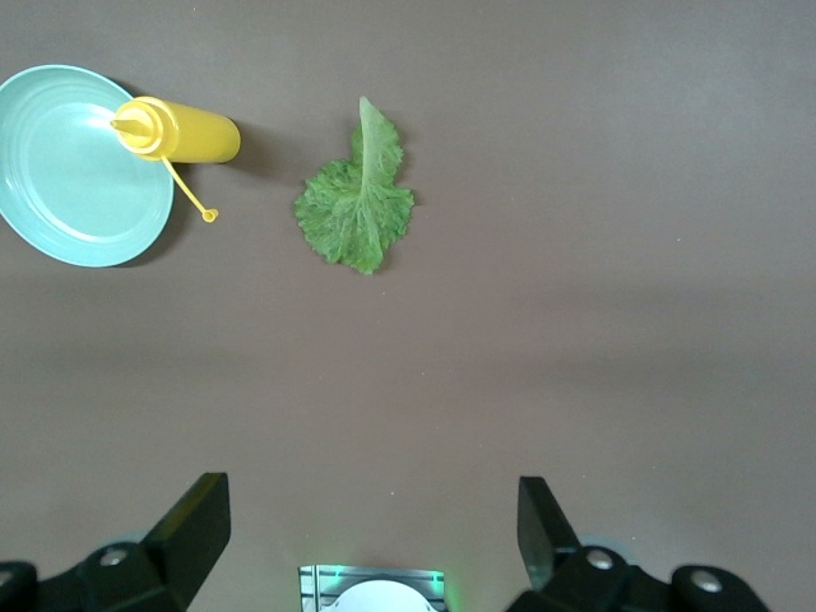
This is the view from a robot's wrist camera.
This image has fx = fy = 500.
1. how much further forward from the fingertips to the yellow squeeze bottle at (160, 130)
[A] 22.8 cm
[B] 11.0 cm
[A]
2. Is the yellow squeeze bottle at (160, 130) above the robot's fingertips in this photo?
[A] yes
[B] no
[A]
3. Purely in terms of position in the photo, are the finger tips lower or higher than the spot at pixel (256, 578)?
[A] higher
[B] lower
[A]
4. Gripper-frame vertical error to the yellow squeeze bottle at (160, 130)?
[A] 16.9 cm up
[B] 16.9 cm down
[A]
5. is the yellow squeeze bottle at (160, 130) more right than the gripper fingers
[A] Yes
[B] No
[B]
